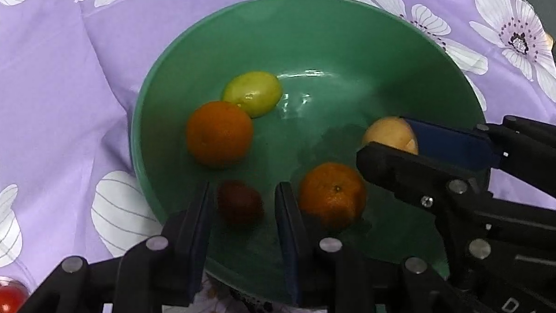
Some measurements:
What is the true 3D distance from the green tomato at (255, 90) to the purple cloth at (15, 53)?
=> 357 millimetres
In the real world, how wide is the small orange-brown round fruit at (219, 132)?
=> 42 millimetres
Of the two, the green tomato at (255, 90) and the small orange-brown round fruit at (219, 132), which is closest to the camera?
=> The small orange-brown round fruit
